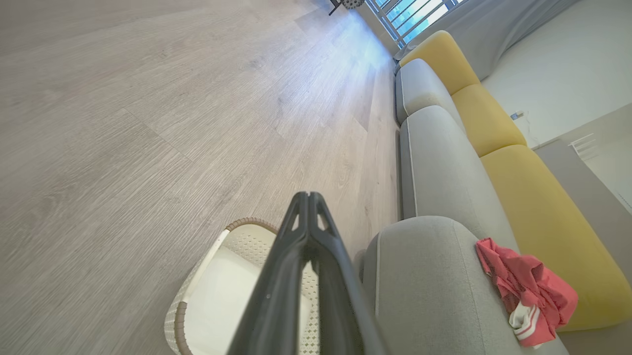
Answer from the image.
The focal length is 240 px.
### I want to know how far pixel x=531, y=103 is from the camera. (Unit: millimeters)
2172 millimeters

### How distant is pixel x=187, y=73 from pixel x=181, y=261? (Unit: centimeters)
51.8 centimeters

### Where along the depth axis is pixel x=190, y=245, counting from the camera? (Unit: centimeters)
48.2 centimeters

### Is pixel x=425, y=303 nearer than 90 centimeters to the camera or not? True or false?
true

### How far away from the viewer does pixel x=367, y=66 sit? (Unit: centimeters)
212.4 centimeters

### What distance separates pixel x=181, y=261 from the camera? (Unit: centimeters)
45.7 centimeters

